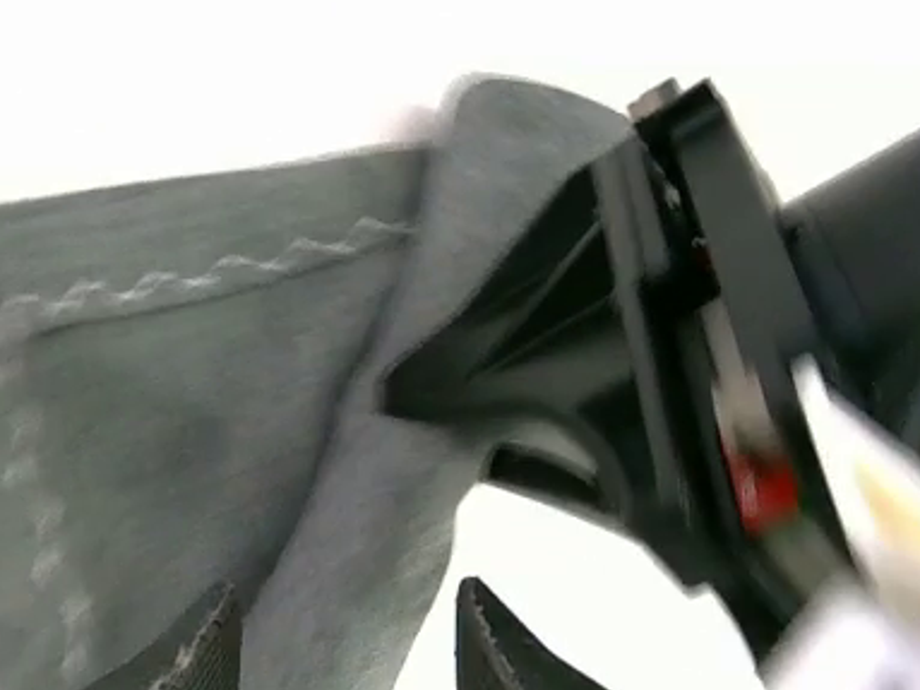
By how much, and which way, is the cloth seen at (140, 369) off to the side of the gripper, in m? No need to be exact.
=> left by 0.05 metres
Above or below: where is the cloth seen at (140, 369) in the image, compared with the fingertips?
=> above
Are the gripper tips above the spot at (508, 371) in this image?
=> no
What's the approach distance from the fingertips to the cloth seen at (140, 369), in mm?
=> about 84 millimetres
